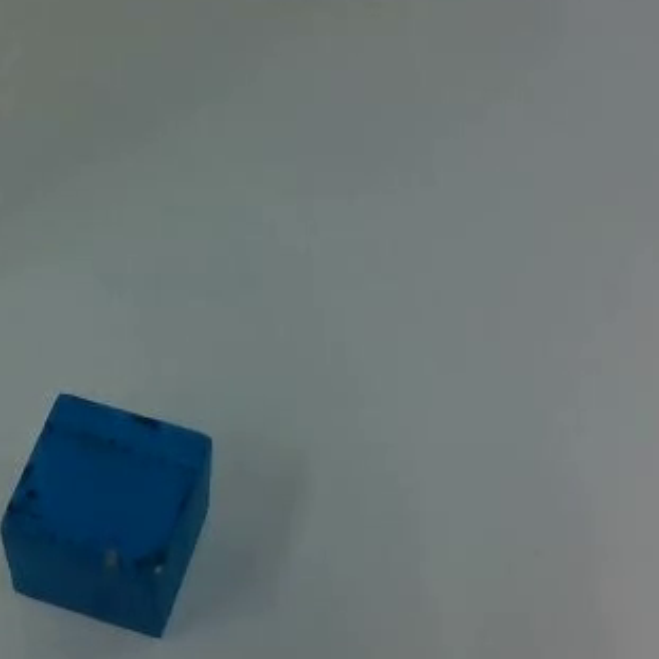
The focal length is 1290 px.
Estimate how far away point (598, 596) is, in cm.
41.4
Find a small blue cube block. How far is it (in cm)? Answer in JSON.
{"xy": [107, 511], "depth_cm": 37.4}
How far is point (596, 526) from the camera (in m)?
0.427
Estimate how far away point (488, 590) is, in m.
0.416
